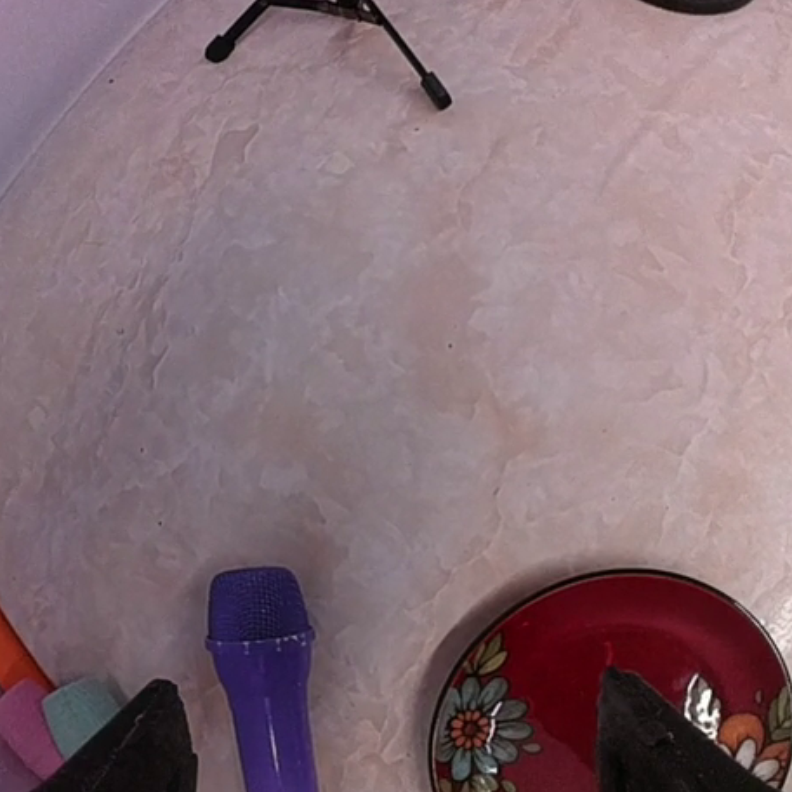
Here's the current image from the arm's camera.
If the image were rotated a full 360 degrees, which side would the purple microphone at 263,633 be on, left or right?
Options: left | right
left
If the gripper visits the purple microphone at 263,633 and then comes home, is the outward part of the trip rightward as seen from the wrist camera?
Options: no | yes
no
